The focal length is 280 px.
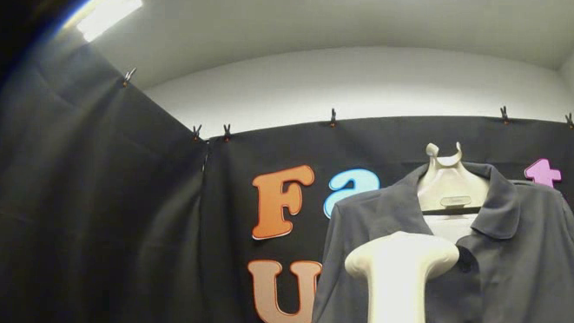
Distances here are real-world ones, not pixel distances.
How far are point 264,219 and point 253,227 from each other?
66mm

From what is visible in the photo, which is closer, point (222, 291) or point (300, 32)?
point (222, 291)

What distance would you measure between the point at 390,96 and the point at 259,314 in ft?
5.393

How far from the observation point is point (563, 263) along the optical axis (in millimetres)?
232

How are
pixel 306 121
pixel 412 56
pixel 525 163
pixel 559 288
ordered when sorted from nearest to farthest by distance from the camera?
1. pixel 559 288
2. pixel 525 163
3. pixel 306 121
4. pixel 412 56

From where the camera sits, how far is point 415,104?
5.595ft

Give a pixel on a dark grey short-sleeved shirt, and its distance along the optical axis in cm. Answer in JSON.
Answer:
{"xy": [517, 290], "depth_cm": 24.5}

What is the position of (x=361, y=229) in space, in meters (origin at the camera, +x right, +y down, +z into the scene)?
(0.110, 0.117, 0.403)

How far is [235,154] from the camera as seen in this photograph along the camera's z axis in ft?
4.740

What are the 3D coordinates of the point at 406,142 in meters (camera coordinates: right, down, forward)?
(0.509, -0.108, 1.169)

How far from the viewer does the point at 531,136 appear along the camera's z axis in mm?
976

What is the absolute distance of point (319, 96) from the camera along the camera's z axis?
193.7 centimetres

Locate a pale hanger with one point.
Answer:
(450, 184)

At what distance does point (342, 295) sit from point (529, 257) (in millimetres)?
282

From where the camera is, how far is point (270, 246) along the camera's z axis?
1096 mm

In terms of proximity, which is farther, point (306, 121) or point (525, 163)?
point (306, 121)

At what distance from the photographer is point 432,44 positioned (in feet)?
6.657

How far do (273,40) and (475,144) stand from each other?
6.402ft

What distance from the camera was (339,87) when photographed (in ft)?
6.412
